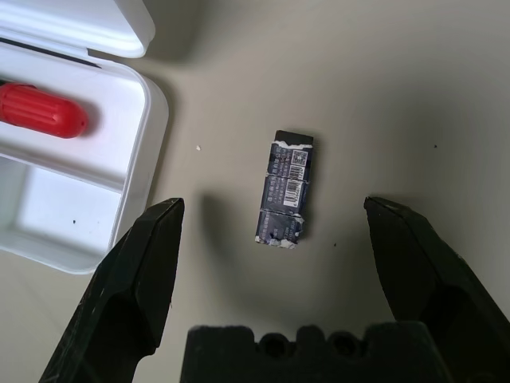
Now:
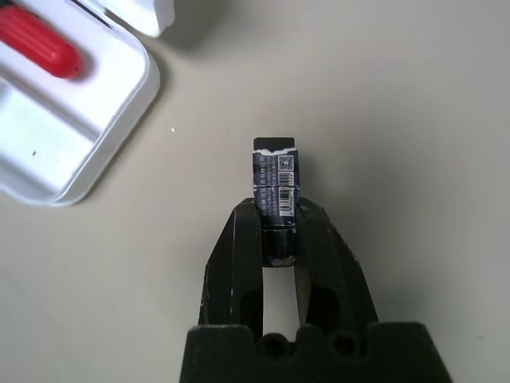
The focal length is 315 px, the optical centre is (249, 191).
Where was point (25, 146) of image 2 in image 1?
[63, 218]
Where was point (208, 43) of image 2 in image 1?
[202, 42]
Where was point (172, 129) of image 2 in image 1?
[197, 147]
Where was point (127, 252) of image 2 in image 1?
[195, 293]
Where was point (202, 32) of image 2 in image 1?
[191, 33]
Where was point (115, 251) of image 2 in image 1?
[183, 296]
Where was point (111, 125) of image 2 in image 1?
[132, 166]
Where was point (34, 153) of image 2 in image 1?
[74, 222]
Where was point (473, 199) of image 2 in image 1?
out of view
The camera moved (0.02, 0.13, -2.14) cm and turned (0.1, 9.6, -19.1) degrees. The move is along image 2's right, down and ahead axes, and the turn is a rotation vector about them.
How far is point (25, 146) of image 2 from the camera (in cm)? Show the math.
In image 1: (63, 218)
Lens distortion: small
Without the rotation = (63, 218) rotated by (-0.1, -9.6, 19.1) degrees = (-14, 142)
Shift in x = -14 - 25 = -39 px
Pixels from centre = -14 - 249 = -263 px
Depth = (focal length × move right - pixels from centre × move ahead) / shift = (315 × 0.02 - (-263) × (-2.14)) / (-39) = (6.3 - 562.82) / (-39) = -556.52 / (-39) = 14.3 cm
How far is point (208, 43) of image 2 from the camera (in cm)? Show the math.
In image 1: (202, 42)
Lens distortion: small
Without the rotation = (202, 42) rotated by (-0.1, -9.6, 19.1) degrees = (201, 23)
Shift in y = 23 - 43 = -20 px
Pixels from centre = 23 - 191 = -168 px
Depth = (focal length × move down - pixels from centre × move ahead) / shift = (315 × 0.13 - (-168) × (-2.14)) / (-20) = (40.95 - 359.52) / (-20) = -318.57 / (-20) = 15.9 cm
